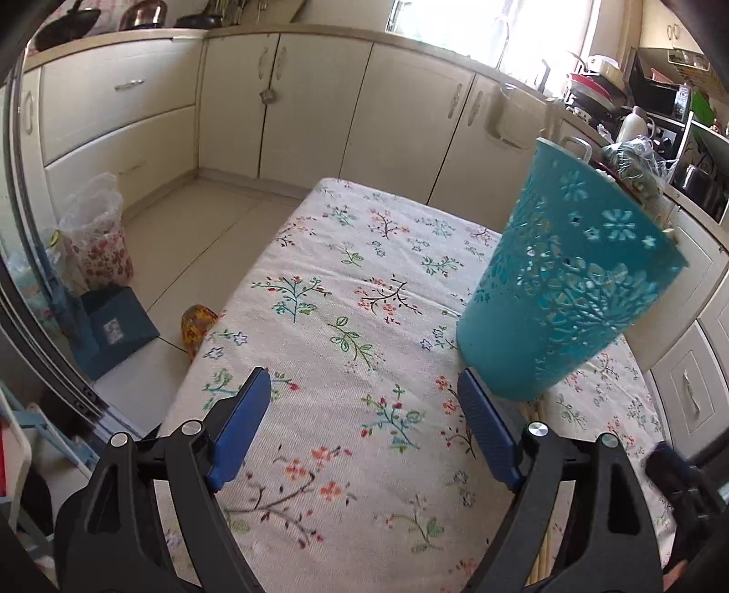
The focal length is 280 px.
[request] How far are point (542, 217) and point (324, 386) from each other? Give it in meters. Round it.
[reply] about 0.16 meters
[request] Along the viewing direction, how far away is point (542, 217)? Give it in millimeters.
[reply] about 123 millimeters
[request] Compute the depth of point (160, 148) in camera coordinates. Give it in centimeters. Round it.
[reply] about 81 centimeters
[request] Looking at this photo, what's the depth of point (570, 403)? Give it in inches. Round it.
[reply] about 7 inches
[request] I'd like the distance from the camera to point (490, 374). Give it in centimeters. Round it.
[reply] about 18 centimeters
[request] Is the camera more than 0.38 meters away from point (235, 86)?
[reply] yes
